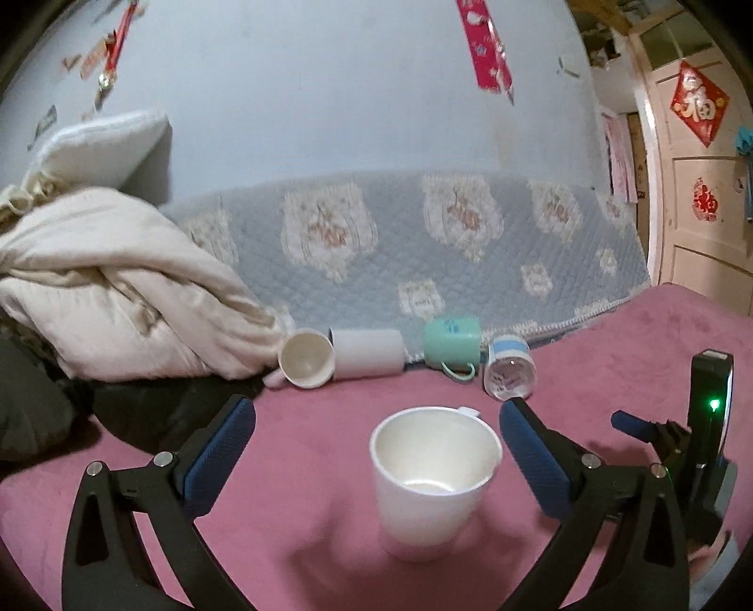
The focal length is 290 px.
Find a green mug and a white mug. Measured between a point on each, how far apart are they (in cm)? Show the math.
Green mug: pixel (451, 340), depth ≈ 43.3 cm
White mug: pixel (364, 353), depth ≈ 42.1 cm
Difference in the image plane ≈ 13.2 cm
Depth difference = 43.3 - 42.1 = 1.2 cm
Distance = √(difference in the image plane² + depth difference²) = √(13.2² + 1.2²) = 13.3 cm
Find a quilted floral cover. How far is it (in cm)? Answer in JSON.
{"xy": [359, 251], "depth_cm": 56.6}
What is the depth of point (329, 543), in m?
0.173
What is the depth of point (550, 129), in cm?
63.1
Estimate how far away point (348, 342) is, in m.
0.417
